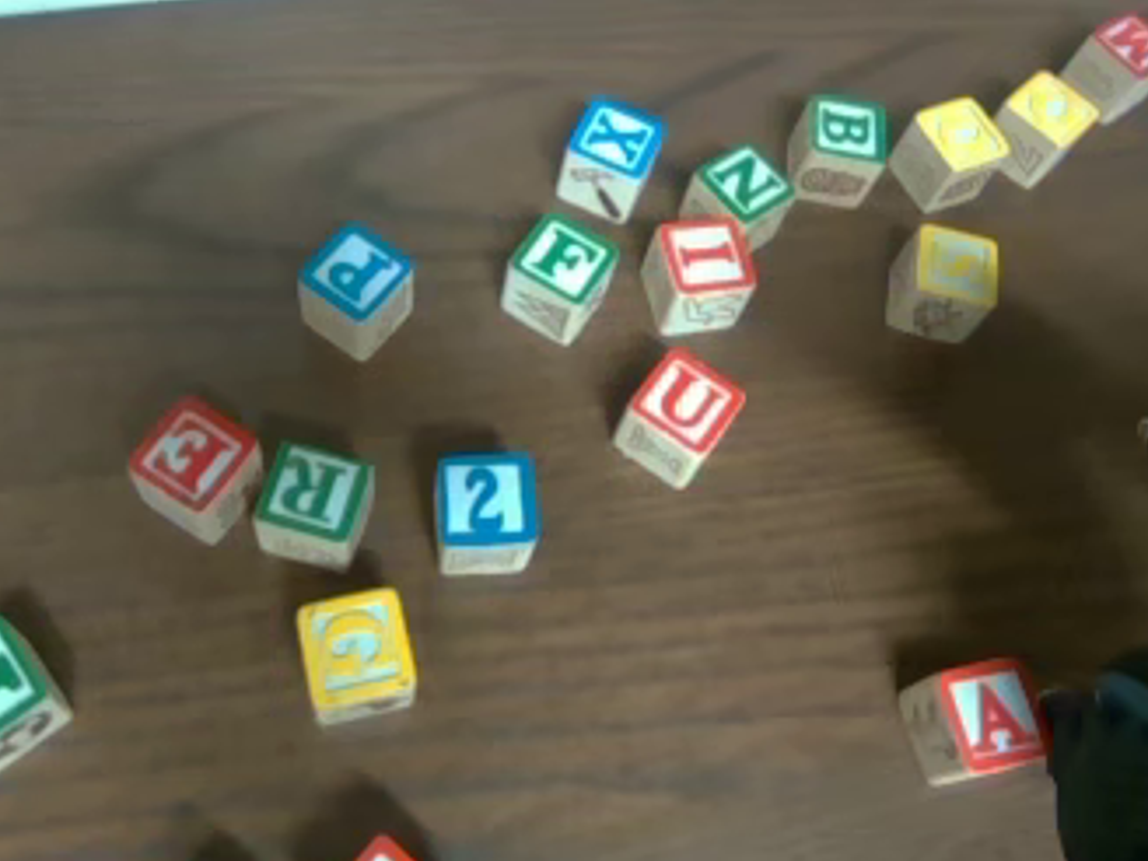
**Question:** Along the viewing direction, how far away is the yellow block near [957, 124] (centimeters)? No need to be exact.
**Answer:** 45

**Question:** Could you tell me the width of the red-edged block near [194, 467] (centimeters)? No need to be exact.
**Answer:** 4

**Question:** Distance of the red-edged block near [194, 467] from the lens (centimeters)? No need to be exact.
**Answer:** 35

